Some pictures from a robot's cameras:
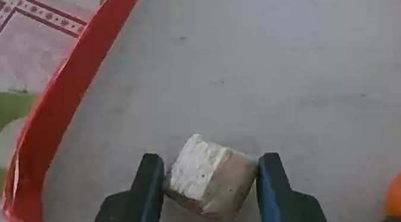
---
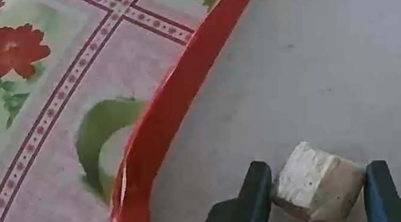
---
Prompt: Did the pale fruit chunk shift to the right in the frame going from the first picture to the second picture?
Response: Yes

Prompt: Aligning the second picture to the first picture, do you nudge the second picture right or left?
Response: Left

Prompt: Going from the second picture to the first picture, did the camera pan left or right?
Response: Right

